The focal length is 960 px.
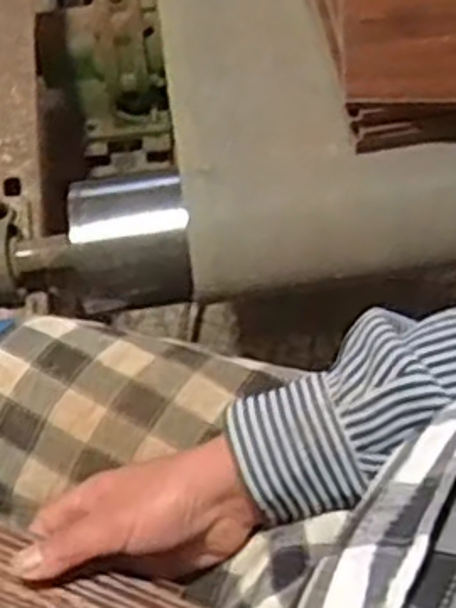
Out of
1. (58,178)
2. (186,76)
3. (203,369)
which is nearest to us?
(203,369)

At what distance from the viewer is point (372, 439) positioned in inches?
19.71

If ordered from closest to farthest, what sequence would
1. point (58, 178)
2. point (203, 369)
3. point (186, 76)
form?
point (203, 369), point (186, 76), point (58, 178)

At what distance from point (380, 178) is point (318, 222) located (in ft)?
0.214

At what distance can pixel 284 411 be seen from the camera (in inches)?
21.00

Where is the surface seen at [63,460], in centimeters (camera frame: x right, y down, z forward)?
(-9.7, 9.0, 57.3)

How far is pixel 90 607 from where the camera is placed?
0.523 meters

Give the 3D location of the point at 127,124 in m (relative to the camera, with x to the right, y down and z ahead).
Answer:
(-0.145, -0.261, 1.361)

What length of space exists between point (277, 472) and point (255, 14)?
448 mm

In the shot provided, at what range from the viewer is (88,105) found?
1332 mm

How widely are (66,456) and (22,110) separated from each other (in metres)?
0.418

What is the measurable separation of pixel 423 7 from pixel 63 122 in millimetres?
710

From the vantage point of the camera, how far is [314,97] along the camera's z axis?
780 millimetres

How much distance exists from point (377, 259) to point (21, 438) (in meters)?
0.311

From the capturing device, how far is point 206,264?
0.725 metres

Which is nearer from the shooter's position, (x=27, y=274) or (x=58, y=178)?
(x=27, y=274)

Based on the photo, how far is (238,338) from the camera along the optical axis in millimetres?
1479

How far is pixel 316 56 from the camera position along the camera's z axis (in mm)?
798

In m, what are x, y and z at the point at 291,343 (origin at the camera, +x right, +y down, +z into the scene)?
(0.098, 0.059, 1.494)

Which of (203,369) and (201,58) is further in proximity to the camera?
(201,58)

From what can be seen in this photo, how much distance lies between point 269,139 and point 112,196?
0.432 ft

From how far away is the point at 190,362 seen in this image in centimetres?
59.3

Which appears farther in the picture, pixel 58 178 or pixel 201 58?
pixel 58 178
